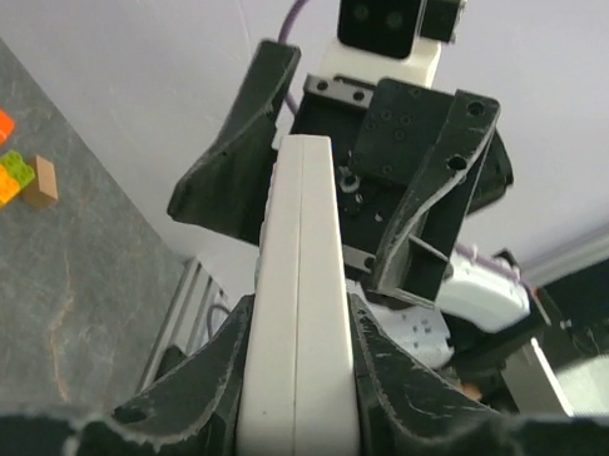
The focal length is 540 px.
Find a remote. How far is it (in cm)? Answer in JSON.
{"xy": [302, 218], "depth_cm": 14.0}
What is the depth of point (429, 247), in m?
0.239
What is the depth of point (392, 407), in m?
0.074
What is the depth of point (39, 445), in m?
0.038
